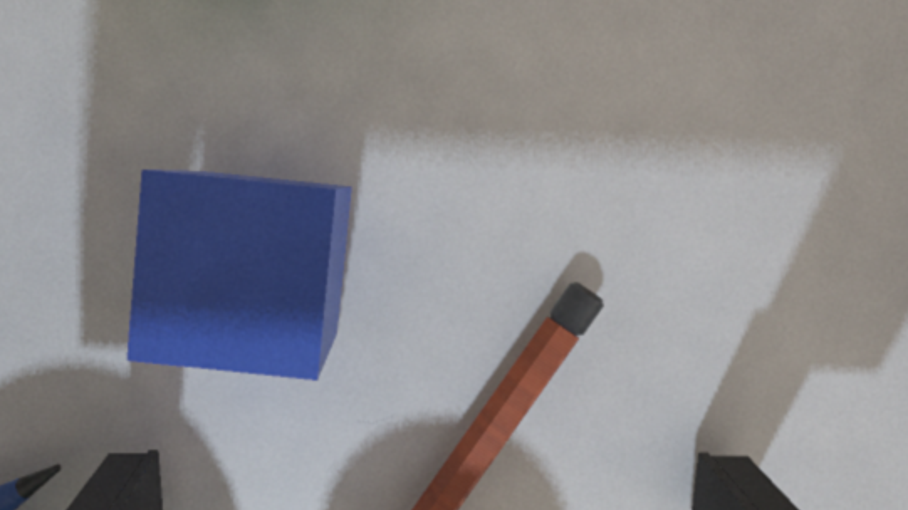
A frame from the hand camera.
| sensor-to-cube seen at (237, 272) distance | 98 mm. |
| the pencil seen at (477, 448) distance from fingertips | 13 mm. |
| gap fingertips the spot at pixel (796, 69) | 108 mm. |
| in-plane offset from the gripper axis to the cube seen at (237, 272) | 31 mm to the left / 49 mm up. |
